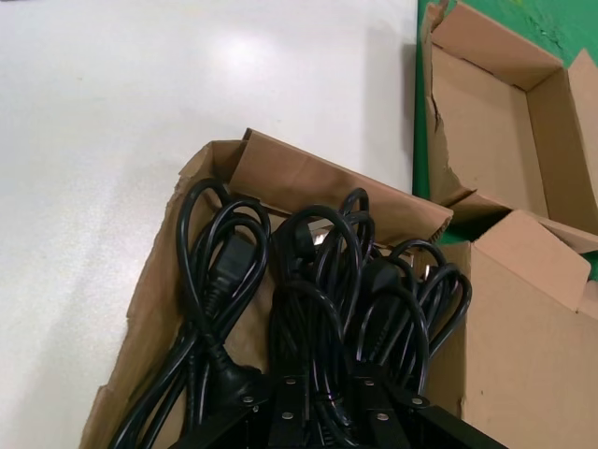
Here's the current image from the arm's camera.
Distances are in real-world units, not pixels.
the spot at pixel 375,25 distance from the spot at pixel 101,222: 36.7 cm
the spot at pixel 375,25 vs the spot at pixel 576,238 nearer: the spot at pixel 576,238
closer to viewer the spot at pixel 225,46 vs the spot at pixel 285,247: the spot at pixel 285,247
